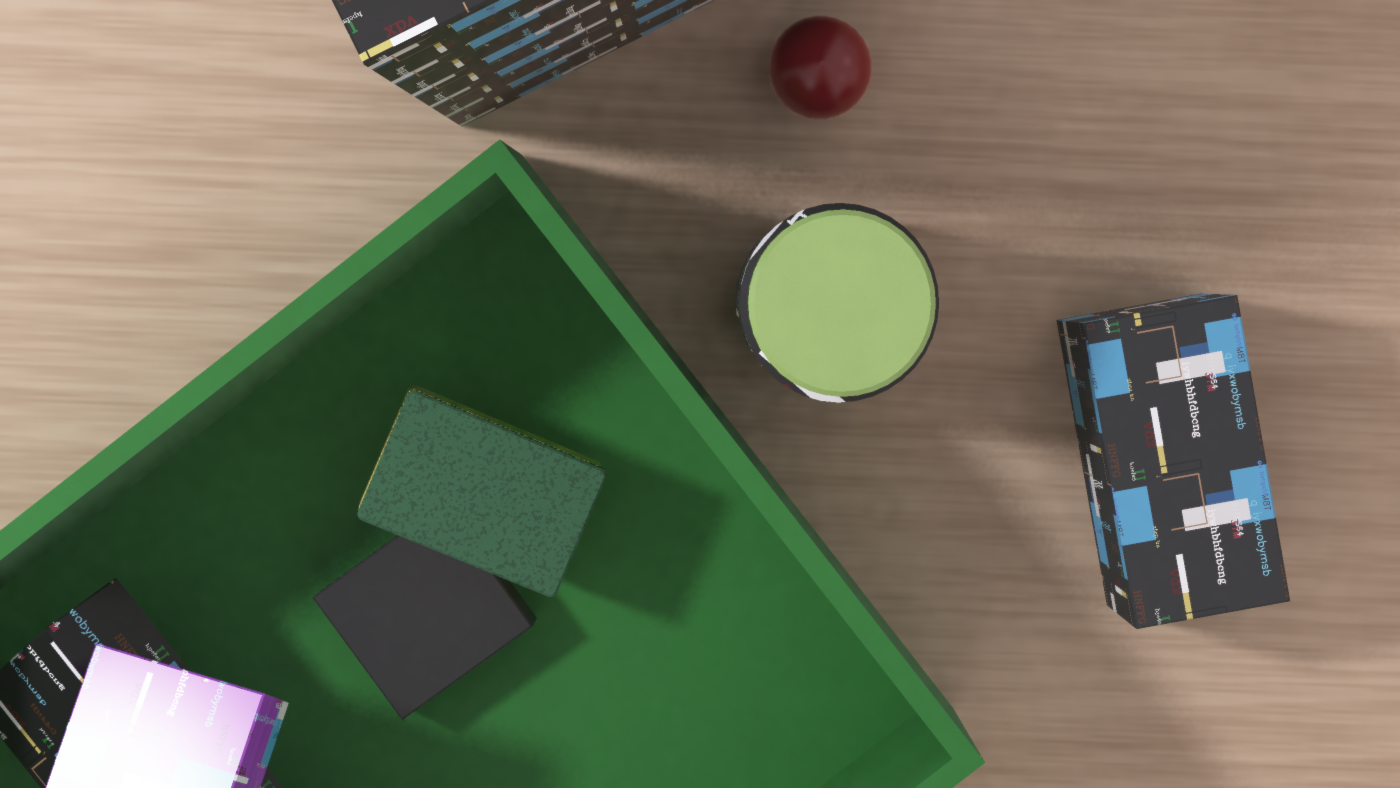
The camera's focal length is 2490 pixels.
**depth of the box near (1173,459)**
38.9 inches

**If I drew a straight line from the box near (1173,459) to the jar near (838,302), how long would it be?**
6.5 inches

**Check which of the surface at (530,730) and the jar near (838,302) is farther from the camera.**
the surface at (530,730)

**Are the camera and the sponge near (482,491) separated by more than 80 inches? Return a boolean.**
false

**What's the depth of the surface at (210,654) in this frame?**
41.9 inches

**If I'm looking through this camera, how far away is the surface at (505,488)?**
39.4 inches

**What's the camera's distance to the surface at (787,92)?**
40.2 inches

